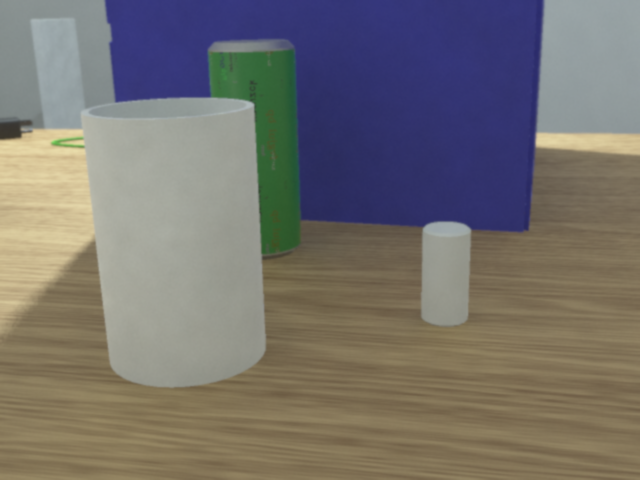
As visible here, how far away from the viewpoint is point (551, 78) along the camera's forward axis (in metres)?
3.217

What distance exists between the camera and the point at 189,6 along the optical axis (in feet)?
1.773

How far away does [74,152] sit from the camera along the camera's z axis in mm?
870

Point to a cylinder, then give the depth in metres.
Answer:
(445, 273), 0.360 metres

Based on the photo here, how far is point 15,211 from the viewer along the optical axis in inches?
24.07

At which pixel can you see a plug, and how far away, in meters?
(13, 128), 0.971 meters

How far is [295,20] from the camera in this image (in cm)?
52.2

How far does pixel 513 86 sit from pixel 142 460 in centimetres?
34.8

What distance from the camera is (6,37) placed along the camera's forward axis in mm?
4391

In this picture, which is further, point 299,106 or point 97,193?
point 299,106

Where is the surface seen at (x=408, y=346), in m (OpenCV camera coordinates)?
(0.041, 0.050, 0.350)

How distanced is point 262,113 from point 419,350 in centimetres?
18.0

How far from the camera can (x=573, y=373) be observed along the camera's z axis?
320 millimetres

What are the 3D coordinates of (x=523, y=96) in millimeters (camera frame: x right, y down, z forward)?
(134, -95, 494)

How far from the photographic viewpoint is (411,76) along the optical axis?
511 millimetres

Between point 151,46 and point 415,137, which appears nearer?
point 415,137

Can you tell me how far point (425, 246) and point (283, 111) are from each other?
141 millimetres

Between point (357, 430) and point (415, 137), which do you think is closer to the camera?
point (357, 430)

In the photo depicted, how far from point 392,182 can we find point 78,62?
301.9cm
